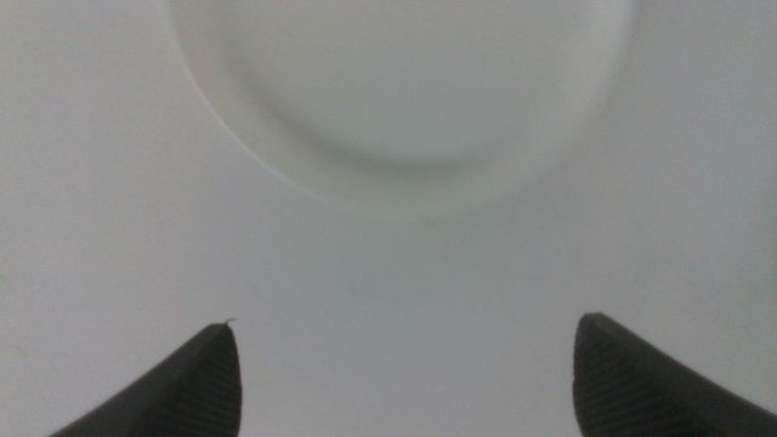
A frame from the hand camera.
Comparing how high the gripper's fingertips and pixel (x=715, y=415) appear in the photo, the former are higher.
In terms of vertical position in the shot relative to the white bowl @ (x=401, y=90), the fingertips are further down.
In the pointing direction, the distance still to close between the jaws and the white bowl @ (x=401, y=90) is 0.150 m.
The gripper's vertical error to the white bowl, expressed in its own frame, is 0.038 m up.
